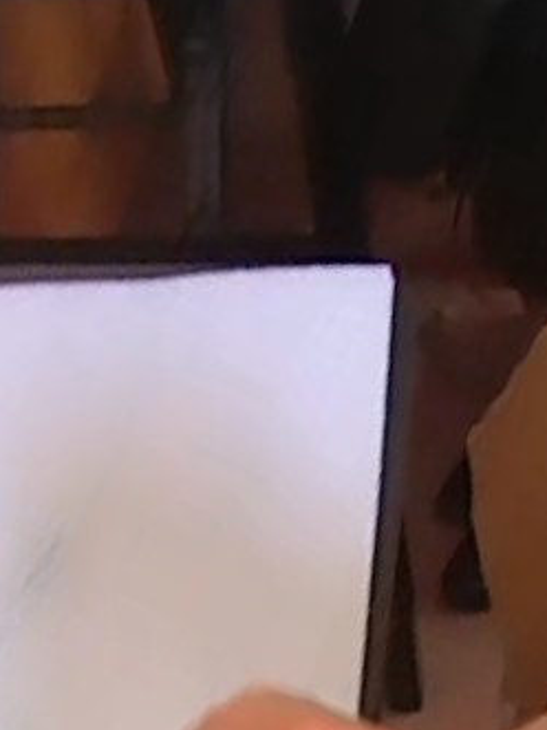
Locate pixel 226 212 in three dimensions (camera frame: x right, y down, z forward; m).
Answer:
(-0.031, -0.099, 0.860)

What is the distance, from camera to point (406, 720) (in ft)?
3.956

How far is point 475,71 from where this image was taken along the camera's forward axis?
0.965 m

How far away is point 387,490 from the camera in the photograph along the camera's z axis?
1.344ft

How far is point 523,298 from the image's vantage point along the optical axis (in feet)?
4.578

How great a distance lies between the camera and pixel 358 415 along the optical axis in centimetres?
42.2

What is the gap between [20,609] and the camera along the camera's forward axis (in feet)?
1.262

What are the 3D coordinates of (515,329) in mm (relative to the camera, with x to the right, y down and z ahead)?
(263, -39, 1447)

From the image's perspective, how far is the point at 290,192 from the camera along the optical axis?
0.837 m

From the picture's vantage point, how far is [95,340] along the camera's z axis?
452 millimetres

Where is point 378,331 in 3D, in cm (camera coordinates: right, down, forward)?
(3.4, -1.1, 43.7)

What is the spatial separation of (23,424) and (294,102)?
402mm

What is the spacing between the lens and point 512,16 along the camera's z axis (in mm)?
925
